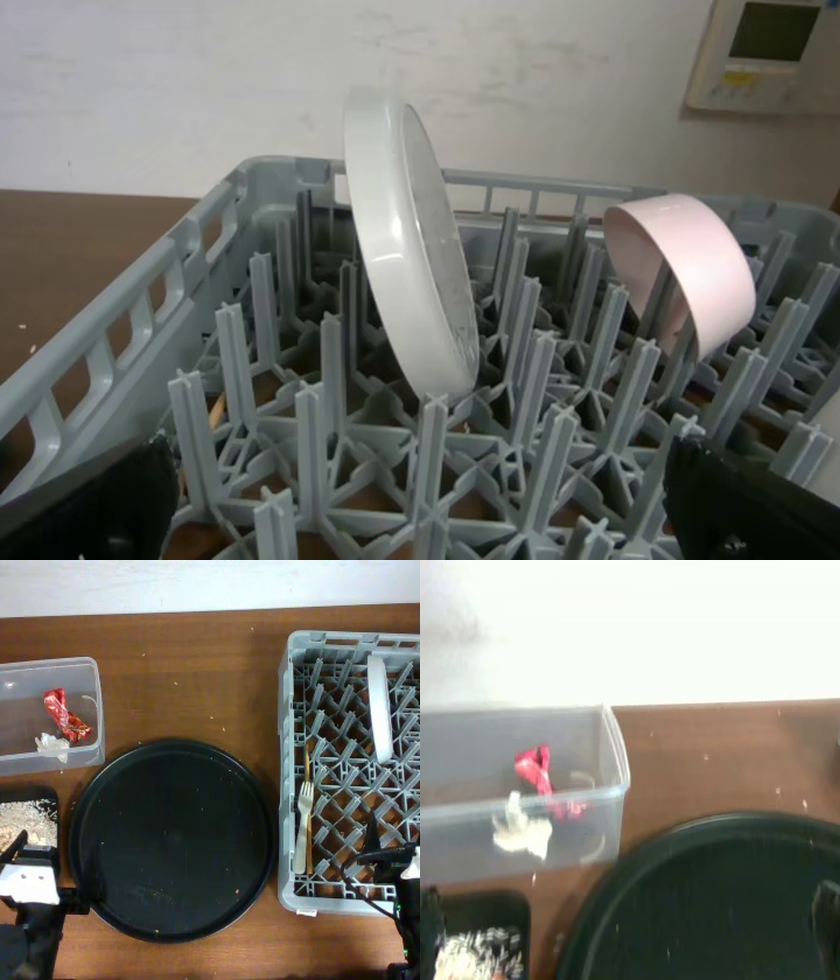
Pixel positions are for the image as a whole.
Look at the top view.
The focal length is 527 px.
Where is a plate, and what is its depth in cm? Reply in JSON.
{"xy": [413, 255], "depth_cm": 22.1}
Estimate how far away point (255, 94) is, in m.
0.556
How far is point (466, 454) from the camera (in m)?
0.303
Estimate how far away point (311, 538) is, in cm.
25.4
